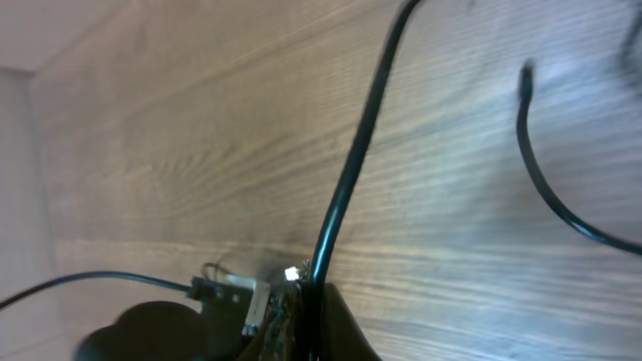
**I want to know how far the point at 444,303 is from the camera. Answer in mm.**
271

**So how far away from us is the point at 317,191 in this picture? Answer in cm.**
33.1

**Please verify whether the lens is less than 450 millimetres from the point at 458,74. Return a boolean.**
true

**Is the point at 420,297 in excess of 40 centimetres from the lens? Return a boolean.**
false

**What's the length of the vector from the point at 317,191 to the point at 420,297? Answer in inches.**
5.4

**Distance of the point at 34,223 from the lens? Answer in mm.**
774

